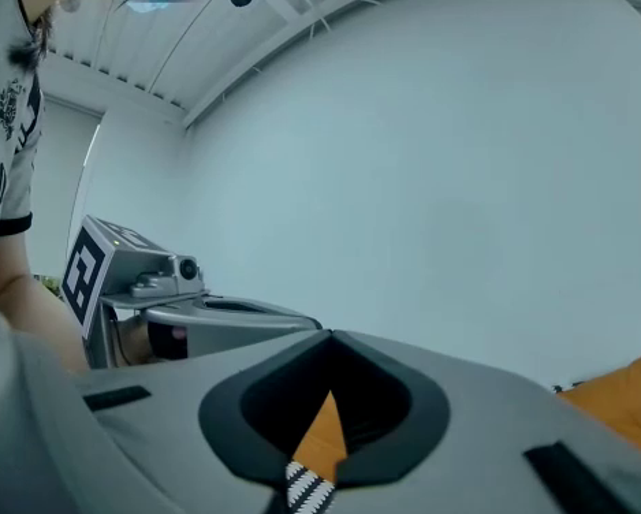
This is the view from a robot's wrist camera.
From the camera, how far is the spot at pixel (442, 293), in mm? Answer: From the lens, the spot at pixel (442, 293) is about 627mm away.
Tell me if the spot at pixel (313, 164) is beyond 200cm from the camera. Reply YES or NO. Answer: NO.
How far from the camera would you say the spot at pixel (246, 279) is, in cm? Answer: The distance from the camera to the spot at pixel (246, 279) is 119.4cm.
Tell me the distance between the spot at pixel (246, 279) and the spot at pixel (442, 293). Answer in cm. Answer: The real-world distance between the spot at pixel (246, 279) and the spot at pixel (442, 293) is approximately 100.4cm.
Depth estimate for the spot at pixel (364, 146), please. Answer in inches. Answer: The spot at pixel (364, 146) sits 31.4in from the camera.
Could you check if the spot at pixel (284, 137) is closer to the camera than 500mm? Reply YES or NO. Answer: NO.
